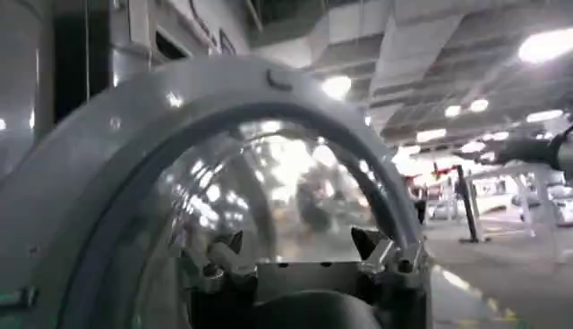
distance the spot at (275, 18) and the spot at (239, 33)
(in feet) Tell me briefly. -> The distance separating the spot at (275, 18) and the spot at (239, 33) is roughly 3.4 feet.
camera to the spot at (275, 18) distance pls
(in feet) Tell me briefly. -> The z-distance from the camera to the spot at (275, 18) is 16.8 feet.
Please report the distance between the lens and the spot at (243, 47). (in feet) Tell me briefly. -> The estimated depth of the spot at (243, 47) from the camera is 15.2 feet.
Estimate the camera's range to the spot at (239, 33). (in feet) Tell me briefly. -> From the viewpoint of this photo, the spot at (239, 33) is 14.5 feet away.
